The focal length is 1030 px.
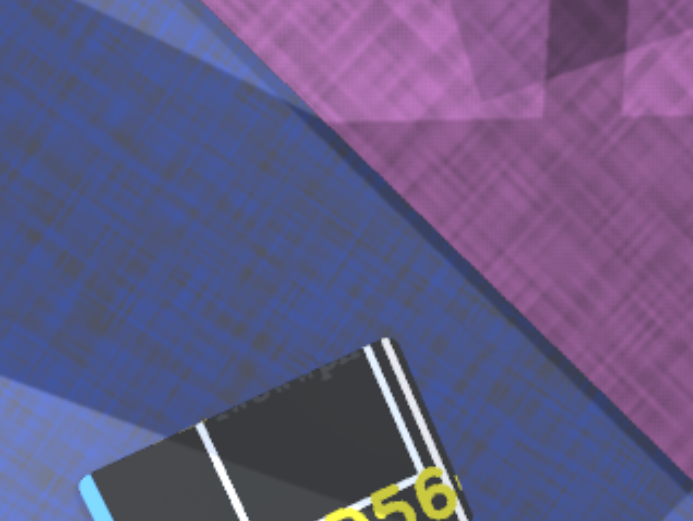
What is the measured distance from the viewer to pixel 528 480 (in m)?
0.27

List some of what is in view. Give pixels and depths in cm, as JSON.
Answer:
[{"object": "card", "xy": [277, 502], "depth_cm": 25.5}]

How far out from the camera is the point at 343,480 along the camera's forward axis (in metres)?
0.26

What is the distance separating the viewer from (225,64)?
24.7cm

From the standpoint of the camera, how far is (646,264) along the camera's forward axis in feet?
0.87

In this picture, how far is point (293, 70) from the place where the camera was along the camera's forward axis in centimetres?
24.8

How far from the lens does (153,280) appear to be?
0.25m

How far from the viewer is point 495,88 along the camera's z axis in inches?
10.05
